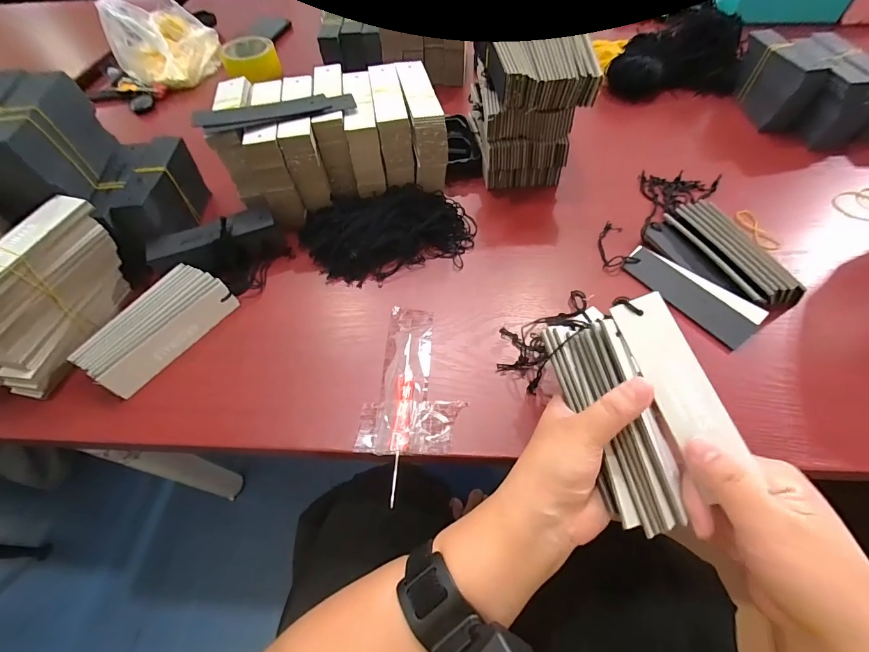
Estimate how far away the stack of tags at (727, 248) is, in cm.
38.3
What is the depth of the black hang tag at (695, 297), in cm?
36.8
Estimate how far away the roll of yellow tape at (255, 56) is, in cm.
68.2
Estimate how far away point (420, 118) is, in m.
0.444
